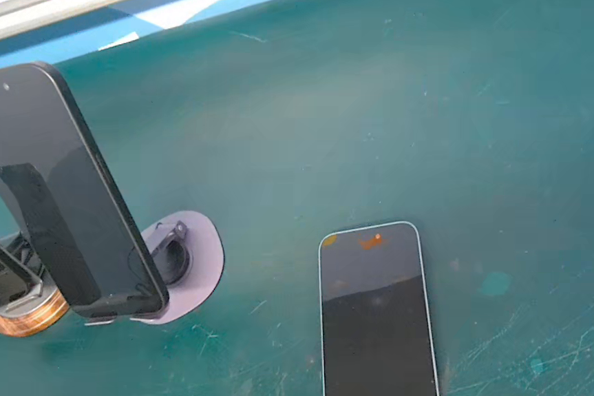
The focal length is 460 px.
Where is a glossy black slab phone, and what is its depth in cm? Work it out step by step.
Pixel: (381, 379)
Endpoints: (323, 353), (431, 344)
Span in pixels = sqrt((431 - 323)**2 + (353 - 344)**2) = 108 px
Real span ~ 7.0 cm
Depth = focal length * real span / span in pixels = 460 * 7.0 / 108 = 29.8 cm
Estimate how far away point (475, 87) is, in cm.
36.5
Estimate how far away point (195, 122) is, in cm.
40.9
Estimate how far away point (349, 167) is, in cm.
35.9
